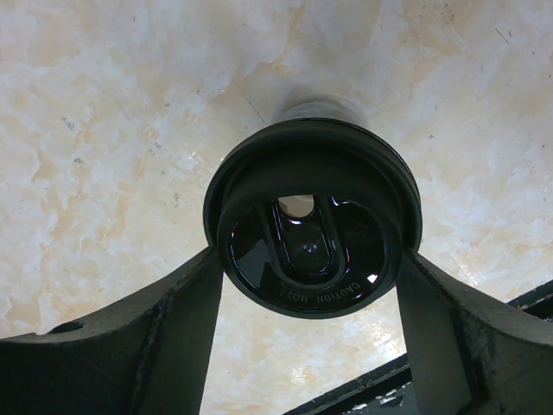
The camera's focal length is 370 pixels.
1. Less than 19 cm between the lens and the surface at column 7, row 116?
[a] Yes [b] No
[b]
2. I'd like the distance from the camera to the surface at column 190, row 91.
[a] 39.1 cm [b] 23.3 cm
[b]
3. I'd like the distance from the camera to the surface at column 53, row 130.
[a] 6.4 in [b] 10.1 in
[b]
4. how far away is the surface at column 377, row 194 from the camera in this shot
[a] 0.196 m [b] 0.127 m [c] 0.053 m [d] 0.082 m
[b]
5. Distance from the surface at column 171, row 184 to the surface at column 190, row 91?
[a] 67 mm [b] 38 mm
[a]
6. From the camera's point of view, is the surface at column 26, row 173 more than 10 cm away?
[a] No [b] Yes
[b]
